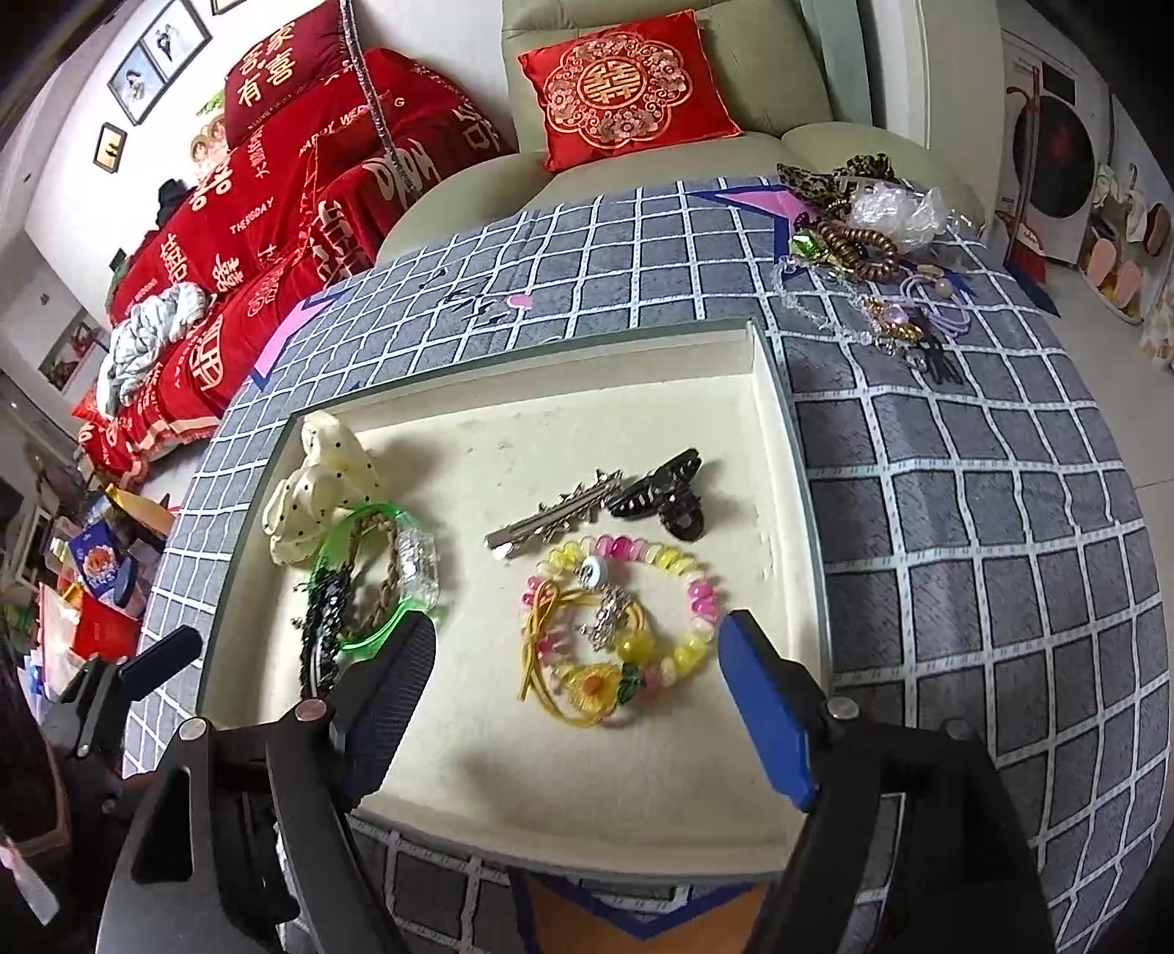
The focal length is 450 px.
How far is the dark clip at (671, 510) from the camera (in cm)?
17.4
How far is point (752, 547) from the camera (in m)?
0.16
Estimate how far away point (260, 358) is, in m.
0.44
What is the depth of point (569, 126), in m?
0.68
